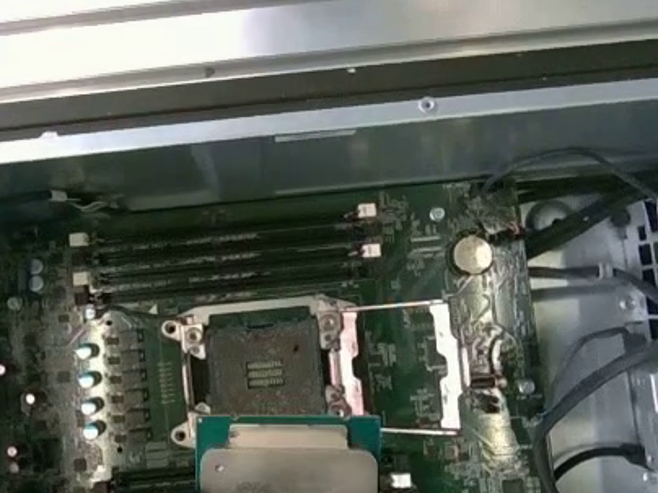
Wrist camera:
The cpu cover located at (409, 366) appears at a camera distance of 34 cm.
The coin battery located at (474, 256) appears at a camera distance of 35 cm.
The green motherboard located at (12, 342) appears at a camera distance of 32 cm.
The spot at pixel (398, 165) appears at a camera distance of 30 cm.
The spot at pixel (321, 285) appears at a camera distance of 34 cm.
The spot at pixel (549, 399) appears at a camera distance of 35 cm.
